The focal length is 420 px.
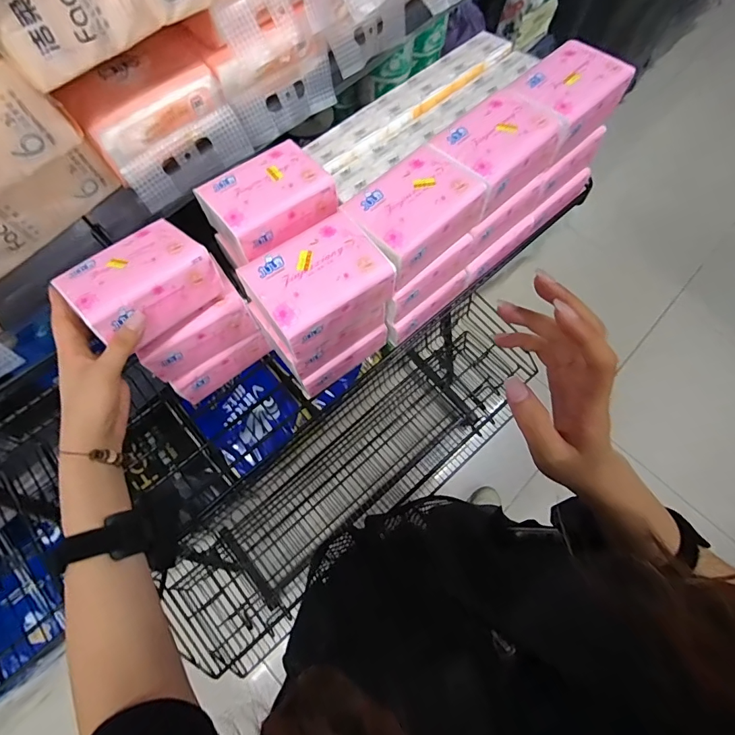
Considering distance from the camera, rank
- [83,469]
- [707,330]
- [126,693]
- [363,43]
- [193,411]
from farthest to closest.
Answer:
[707,330] > [193,411] > [363,43] > [83,469] > [126,693]

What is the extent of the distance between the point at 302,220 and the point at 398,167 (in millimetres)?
111

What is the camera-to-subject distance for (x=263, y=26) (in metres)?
0.48

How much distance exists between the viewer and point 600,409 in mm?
250

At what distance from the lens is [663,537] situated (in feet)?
1.01

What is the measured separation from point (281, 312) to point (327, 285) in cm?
4.7

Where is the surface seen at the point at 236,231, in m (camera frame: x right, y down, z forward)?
(-0.124, -0.129, 0.400)

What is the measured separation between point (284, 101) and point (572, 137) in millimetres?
360

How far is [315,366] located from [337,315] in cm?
8.7

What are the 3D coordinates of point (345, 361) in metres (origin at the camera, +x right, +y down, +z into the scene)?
(-0.026, -0.007, 0.495)

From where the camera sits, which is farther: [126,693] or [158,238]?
[158,238]

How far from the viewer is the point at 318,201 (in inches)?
17.12

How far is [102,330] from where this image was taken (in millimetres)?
357

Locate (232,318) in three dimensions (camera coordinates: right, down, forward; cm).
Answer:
(-14.3, -5.2, 44.9)

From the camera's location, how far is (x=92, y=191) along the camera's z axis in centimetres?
50.9

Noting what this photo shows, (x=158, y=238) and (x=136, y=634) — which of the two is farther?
(x=158, y=238)

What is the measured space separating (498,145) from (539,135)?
0.154ft

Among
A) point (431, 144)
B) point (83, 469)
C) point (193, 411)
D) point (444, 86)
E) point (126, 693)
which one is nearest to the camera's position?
point (126, 693)

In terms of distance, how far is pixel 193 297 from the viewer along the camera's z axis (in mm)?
400

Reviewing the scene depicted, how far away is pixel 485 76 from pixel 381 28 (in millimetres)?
200

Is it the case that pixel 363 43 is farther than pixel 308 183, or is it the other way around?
pixel 363 43

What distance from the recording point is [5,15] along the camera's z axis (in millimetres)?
333

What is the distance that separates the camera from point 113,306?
355mm
